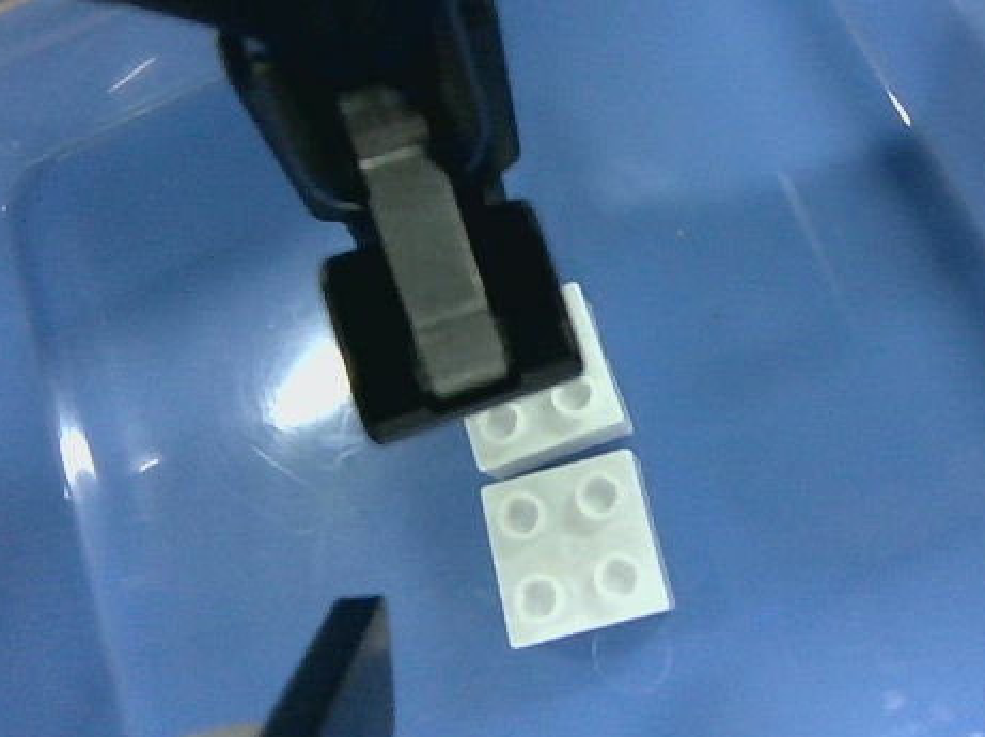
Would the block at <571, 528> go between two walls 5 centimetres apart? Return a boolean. True
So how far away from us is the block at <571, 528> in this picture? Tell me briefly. The range from the camera to the block at <571, 528> is 19.2 centimetres.
